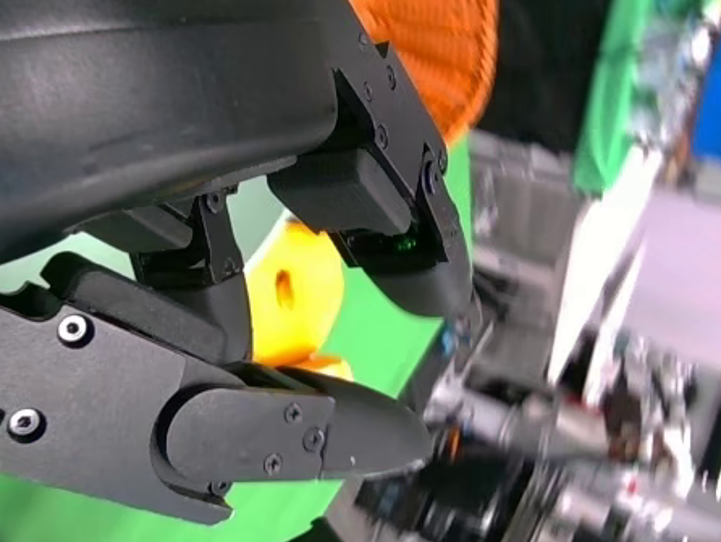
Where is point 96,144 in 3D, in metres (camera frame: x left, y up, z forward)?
(0.026, 0.012, 0.062)

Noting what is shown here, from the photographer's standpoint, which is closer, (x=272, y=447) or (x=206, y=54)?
(x=206, y=54)

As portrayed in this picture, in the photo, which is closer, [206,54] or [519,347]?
[206,54]

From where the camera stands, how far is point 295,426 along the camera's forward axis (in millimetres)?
100

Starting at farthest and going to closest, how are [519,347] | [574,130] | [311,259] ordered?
[519,347]
[574,130]
[311,259]

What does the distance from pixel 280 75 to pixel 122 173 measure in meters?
0.026

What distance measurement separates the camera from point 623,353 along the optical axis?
2868mm

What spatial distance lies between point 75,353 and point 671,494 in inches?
113.91

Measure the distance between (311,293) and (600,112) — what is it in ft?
2.315

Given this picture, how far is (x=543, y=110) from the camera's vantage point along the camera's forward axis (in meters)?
1.038

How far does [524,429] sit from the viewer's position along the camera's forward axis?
282.2 centimetres

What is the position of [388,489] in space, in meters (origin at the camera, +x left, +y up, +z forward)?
(-0.131, -1.009, 2.881)

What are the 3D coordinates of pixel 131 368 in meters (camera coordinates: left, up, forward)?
(0.030, -0.013, 0.083)

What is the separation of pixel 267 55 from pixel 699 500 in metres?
3.010

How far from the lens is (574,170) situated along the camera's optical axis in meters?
1.075

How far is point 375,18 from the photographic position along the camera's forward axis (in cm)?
45.7

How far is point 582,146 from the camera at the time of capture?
40.29 inches

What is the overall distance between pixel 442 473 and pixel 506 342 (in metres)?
1.050

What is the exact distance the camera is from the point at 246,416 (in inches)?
3.64

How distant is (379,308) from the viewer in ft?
2.101

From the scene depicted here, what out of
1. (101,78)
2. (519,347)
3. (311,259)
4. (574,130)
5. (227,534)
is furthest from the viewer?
(519,347)

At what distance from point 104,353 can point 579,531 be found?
12.004 feet

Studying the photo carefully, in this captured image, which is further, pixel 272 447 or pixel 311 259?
pixel 311 259
